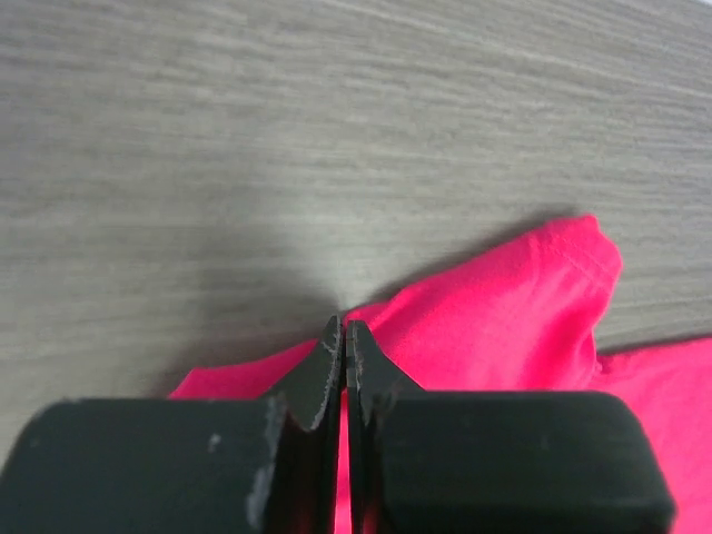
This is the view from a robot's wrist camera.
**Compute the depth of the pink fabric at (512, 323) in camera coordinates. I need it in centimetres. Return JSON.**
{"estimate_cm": 17.3}

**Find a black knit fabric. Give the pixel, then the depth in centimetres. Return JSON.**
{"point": null, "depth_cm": null}

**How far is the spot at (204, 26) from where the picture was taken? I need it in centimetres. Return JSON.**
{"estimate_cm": 12.4}

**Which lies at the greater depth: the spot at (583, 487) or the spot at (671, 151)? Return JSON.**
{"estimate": "spot at (671, 151)"}

